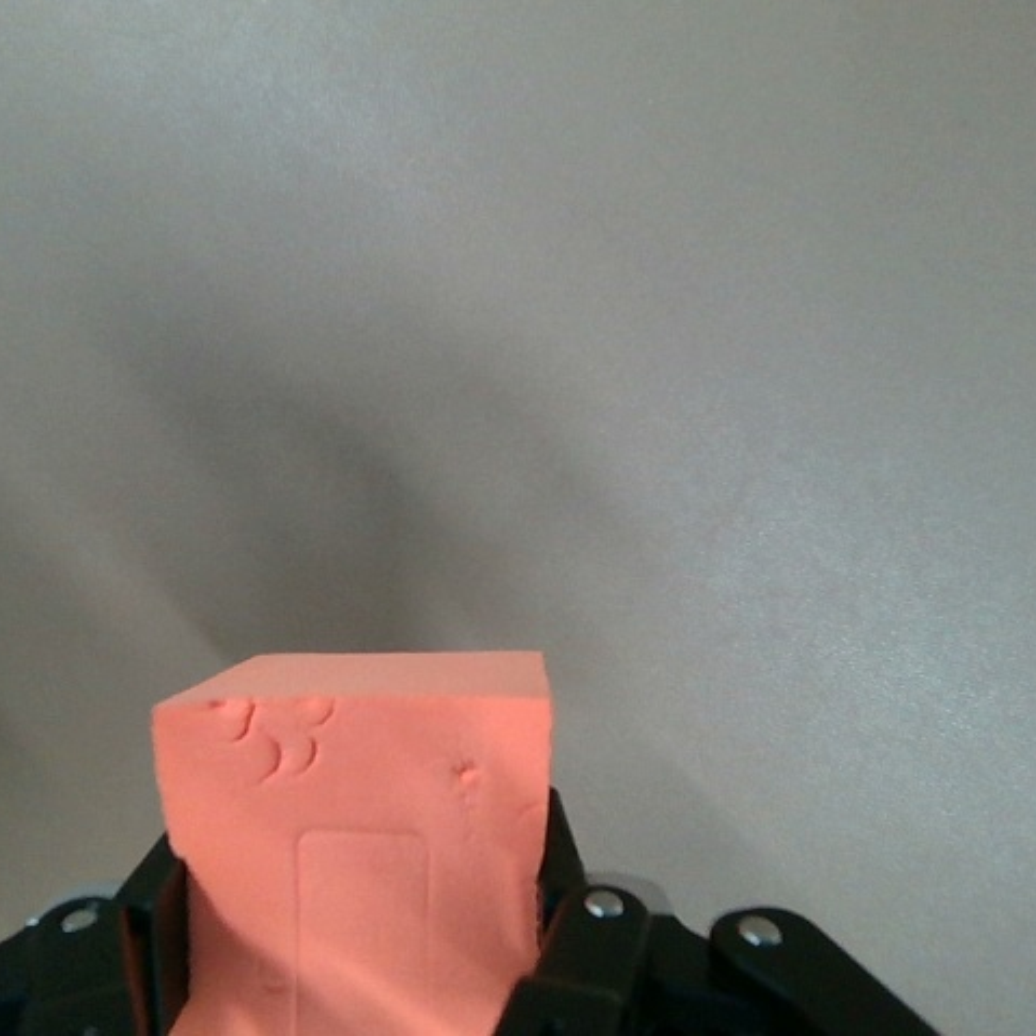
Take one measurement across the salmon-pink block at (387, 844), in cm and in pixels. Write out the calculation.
Physical size ≈ 5.8 cm
Edges: (174, 844), (541, 844)
Apparent size = 541 − 174 = 367 px
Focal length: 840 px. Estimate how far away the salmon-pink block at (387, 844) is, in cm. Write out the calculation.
Depth = focal length × physical size ÷ apparent size = 840 × 5.8 ÷ 367 = 13.3 cm
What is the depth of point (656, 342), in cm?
26.0
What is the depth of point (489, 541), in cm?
27.3
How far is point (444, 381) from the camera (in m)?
0.273
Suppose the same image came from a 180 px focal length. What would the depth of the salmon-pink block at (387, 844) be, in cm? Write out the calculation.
Depth = focal length × physical size ÷ apparent size = 180 × 5.8 ÷ 367 = 2.8 cm
